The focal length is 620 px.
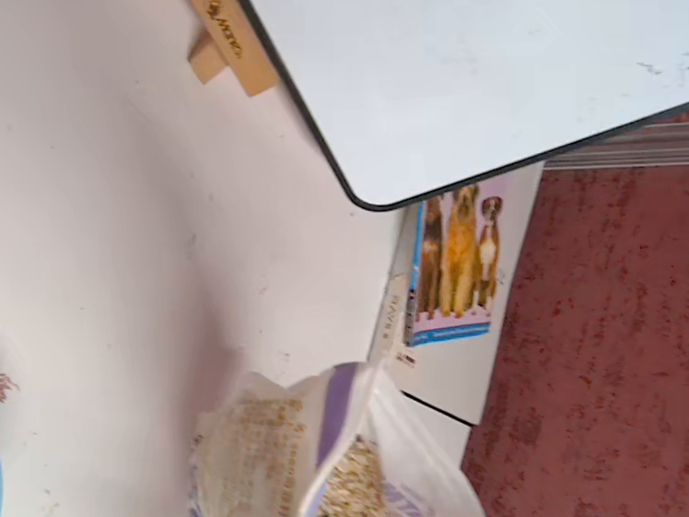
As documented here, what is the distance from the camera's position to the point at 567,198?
2.999 ft

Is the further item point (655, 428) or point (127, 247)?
point (655, 428)

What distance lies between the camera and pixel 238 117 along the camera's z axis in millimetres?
433

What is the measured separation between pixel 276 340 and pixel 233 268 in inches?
2.89

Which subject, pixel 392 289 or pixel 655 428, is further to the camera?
pixel 655 428

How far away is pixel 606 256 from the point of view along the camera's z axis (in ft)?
2.827

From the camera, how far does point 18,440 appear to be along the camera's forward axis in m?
0.307

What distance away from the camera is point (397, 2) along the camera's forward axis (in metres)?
0.367

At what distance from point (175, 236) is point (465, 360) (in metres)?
0.411

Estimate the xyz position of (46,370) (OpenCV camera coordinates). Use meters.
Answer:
(-0.166, 0.060, 0.319)

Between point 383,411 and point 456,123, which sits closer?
point 383,411

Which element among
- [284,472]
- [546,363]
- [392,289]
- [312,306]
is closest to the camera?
[284,472]

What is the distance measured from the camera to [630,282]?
2.746 ft

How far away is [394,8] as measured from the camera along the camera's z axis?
1.211ft

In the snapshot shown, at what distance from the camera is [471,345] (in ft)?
2.369

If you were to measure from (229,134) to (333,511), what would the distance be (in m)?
0.258

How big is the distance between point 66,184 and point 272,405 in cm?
16.5

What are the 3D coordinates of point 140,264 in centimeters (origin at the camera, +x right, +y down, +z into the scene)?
(-12.6, 0.3, 37.1)

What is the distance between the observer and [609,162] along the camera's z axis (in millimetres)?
906

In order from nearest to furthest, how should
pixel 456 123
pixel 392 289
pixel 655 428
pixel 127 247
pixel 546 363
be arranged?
1. pixel 127 247
2. pixel 456 123
3. pixel 392 289
4. pixel 655 428
5. pixel 546 363

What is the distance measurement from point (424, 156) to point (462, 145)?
0.023 meters

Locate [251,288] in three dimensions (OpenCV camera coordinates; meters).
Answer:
(-0.070, 0.021, 0.457)

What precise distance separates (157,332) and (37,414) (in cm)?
9.4
